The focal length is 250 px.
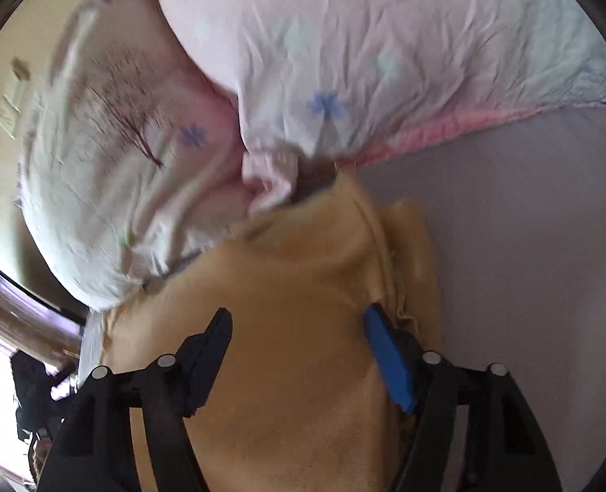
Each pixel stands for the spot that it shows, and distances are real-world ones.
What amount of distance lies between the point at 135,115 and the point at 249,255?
13.9 centimetres

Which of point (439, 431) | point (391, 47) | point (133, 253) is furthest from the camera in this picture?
point (133, 253)

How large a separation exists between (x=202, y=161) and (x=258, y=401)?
0.164m

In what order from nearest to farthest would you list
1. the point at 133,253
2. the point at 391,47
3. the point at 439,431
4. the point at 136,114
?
the point at 439,431 → the point at 391,47 → the point at 136,114 → the point at 133,253

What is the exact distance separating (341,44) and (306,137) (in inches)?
2.43

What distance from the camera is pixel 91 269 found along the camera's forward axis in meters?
0.199

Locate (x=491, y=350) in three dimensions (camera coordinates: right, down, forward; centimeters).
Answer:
(9.7, 5.3, 9.0)

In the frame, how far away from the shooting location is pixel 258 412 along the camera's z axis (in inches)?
3.71

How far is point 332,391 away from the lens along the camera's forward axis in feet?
0.304

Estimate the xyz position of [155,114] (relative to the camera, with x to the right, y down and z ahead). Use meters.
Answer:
(-0.107, -0.096, 0.138)

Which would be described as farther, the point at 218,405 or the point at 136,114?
the point at 136,114

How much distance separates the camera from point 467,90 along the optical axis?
0.106 metres

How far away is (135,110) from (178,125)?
3.9 centimetres

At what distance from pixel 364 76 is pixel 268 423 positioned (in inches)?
6.89

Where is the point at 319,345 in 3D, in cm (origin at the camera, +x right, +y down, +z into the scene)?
(0.8, 4.5, 10.7)

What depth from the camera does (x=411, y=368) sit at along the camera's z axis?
0.218ft

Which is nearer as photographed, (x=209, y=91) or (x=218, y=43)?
(x=218, y=43)

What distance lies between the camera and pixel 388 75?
0.335 ft

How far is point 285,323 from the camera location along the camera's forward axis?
0.382 ft

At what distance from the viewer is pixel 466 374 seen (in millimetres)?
61

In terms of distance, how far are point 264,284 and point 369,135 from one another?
10.8 cm

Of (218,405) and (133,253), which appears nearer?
(218,405)

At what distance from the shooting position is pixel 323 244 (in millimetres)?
126
